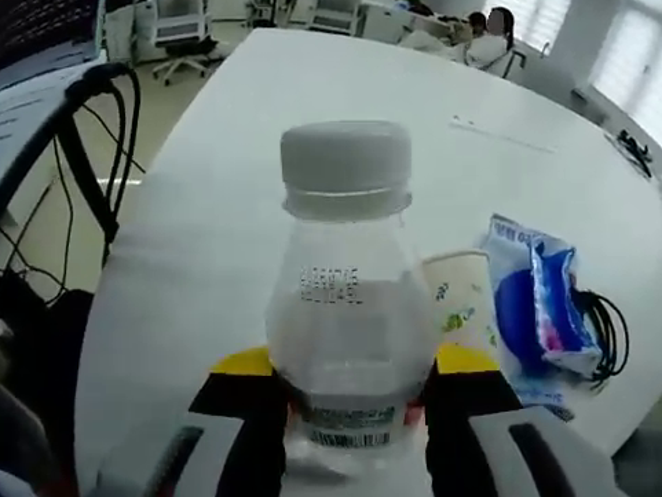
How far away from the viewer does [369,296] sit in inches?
2.87

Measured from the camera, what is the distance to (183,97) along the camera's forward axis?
1919 mm

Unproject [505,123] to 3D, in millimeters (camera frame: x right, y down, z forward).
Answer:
(402, -283, 539)

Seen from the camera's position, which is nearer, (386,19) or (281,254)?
(281,254)

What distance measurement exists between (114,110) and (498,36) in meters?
3.176

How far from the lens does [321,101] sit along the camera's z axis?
0.432m

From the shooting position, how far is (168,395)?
0.161 m

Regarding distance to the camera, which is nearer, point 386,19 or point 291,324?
point 291,324

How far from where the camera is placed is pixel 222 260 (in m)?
0.233

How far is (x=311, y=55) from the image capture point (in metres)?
0.588

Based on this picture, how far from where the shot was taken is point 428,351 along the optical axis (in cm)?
8.3

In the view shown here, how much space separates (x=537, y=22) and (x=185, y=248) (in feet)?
13.716

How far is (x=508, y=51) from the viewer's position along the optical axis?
1.560 meters

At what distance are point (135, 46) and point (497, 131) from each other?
3.475m

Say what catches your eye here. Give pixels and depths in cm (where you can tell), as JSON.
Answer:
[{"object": "paper cup", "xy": [463, 293], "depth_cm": 16.9}, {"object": "blue packet", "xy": [531, 304]}, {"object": "long white table", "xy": [318, 112], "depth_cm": 40.7}, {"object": "coiled black cable", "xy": [604, 335]}, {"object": "thin pen-like strip", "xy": [500, 134], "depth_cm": 49.0}, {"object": "clear plastic bottle", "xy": [346, 304]}]

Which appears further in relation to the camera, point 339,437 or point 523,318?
point 523,318

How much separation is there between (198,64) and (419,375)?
9.903 ft

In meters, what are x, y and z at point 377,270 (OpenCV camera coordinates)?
(0.012, 0.006, 0.072)
